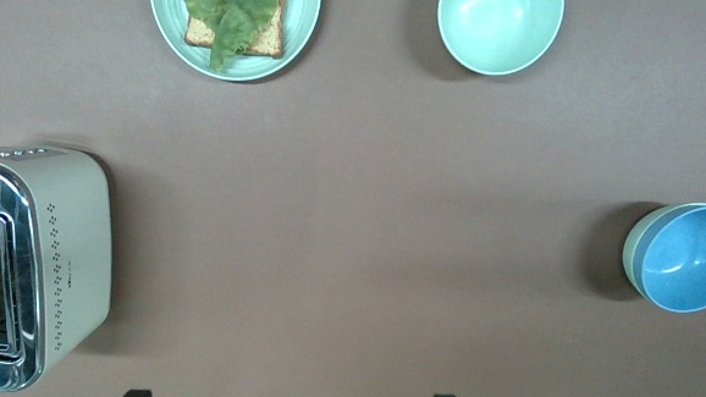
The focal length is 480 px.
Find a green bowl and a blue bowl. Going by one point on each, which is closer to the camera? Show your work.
Green bowl: pixel (502, 0), depth ≈ 54.6 cm
Blue bowl: pixel (667, 247), depth ≈ 60.4 cm
Comparison: 54.6 < 60.4
Closer to the camera: green bowl
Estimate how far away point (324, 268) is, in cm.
64.4
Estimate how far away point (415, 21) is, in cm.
56.5
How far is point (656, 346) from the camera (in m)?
0.657
